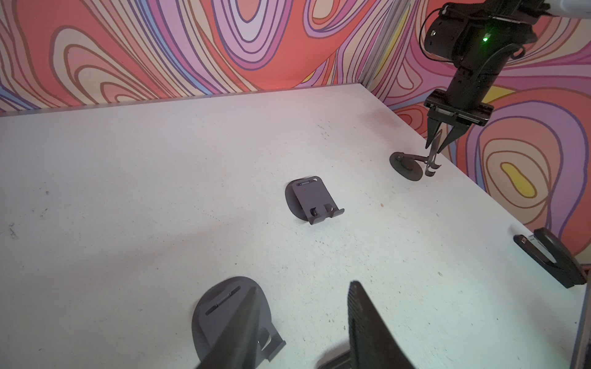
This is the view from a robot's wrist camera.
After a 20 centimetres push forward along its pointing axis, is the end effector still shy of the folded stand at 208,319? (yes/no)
no
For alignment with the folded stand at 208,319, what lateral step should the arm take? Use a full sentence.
The left/right gap between the gripper fingers and the folded stand at 208,319 measures 92 millimetres left.
